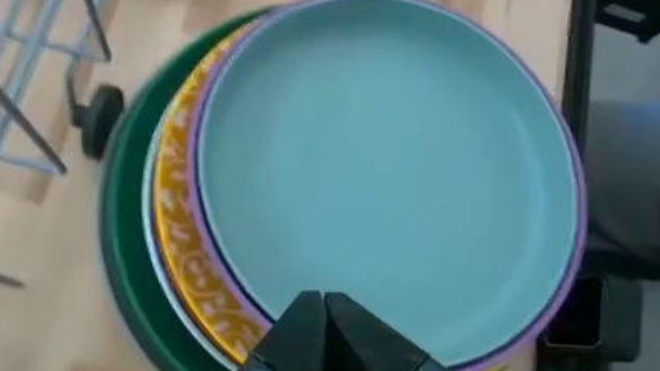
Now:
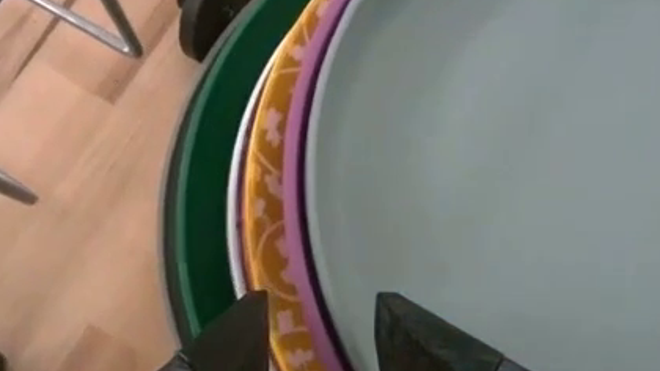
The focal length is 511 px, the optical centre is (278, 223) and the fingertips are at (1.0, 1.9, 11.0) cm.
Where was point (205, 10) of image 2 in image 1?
[98, 125]
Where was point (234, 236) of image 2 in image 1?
[161, 270]
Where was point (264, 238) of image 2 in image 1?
[182, 264]
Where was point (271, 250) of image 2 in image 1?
[187, 271]
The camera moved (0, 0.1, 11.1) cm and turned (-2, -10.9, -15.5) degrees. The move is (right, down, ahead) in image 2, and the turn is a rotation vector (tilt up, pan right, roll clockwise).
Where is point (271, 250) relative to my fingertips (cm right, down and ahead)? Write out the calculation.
Match in image 1: (187, 271)
Lens distortion: small
With the camera's turn undone = (187, 271) rotated by (2, 10.9, 15.5) degrees = (277, 240)
Disparity in y = 240 − 250 = -10 px
Pixels from centre = 240 − 223 = 17 px
Depth = (focal length × move down − pixels from centre × move ahead) ÷ disparity = (511 × 0.1 − 17 × 11.1) ÷ (-10) = (51.1 − 188.7) ÷ (-10) = -137.6 ÷ (-10) = 13.8 cm
Right of the camera = (x − centre x) × depth ÷ focal length = (271 − 278) × 13.8 ÷ 511 = -0.2 cm
Down from the camera = (y − centre y) × depth ÷ focal length = (250 − 223) × 13.8 ÷ 511 = 0.7 cm
Offset = (right, down, depth) − fingertips = (-0.2, 0.7, 13.8) − (1.0, 1.9, 11.0) = (-1.2, -1.2, 2.8) cm
If I closed now, would that point be between the fingertips? no
